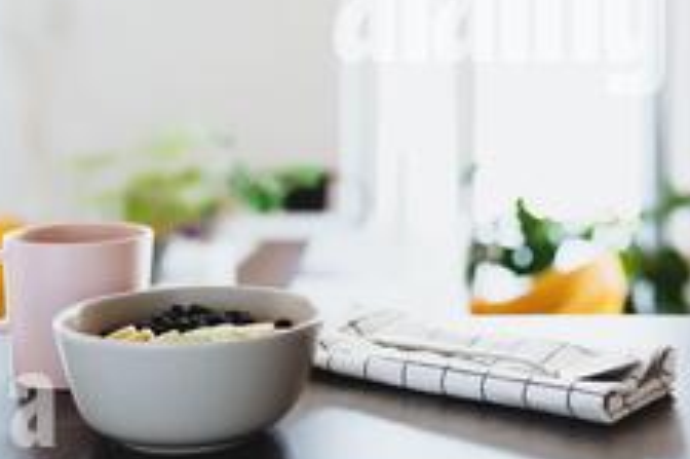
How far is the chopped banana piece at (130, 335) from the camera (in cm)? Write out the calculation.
Opposite edges: (109, 332), (155, 339)
Physical size ≈ 3.4 cm
Apparent size = √((155 − 109)² + (339 − 332)²) = 47 px
Focal length ≈ 1320 px
Distance from the camera = focal length × physical size / apparent size = 1320 × 3.4 / 47 = 95.5 cm
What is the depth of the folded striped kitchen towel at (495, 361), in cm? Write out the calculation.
Opposite edges: (318, 338), (673, 393)
Physical size ≈ 28.0 cm
Apparent size = √((673 − 318)² + (393 − 338)²) = 359 px
Distance from the camera = focal length × physical size / apparent size = 1320 × 28.0 / 359 = 103.0 cm
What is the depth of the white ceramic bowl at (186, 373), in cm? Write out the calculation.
Opposite edges: (52, 329), (320, 329)
Physical size ≈ 18.1 cm
Apparent size = 320 − 52 = 268 px
Distance from the camera = focal length × physical size / apparent size = 1320 × 18.1 / 268 = 89.1 cm
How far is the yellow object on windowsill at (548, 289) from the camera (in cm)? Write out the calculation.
Opposite edges: (472, 296), (628, 292)
Physical size ≈ 25.7 cm
Apparent size = √((628 − 472)² + (296 − 292)²) = 156 px
Distance from the camera = focal length × physical size / apparent size = 1320 × 25.7 / 156 = 217.5 cm
